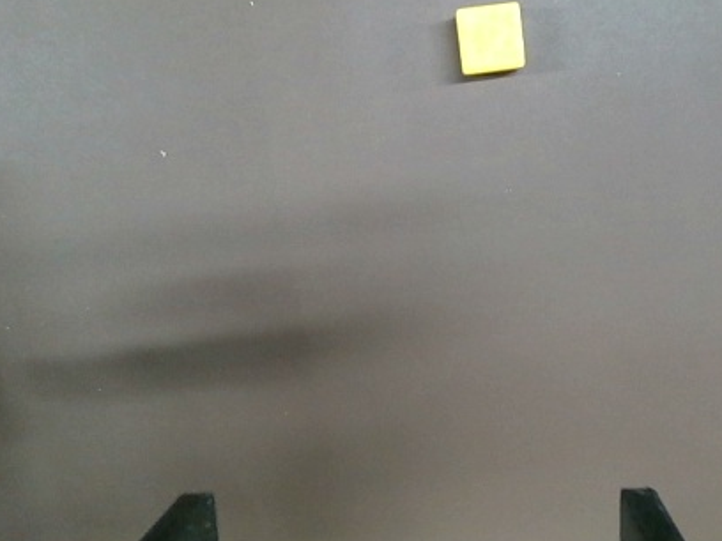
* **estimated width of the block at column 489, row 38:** 5.1 cm.
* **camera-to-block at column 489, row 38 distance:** 53.1 cm.
